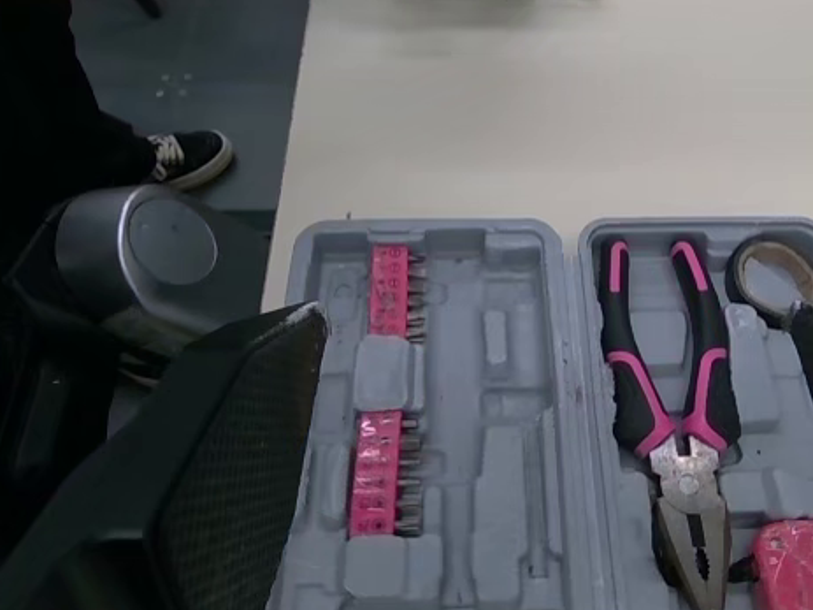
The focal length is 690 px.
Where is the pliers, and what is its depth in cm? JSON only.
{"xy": [680, 450], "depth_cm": 24.5}
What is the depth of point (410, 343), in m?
0.260
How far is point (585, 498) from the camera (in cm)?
23.2
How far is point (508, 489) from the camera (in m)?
0.238
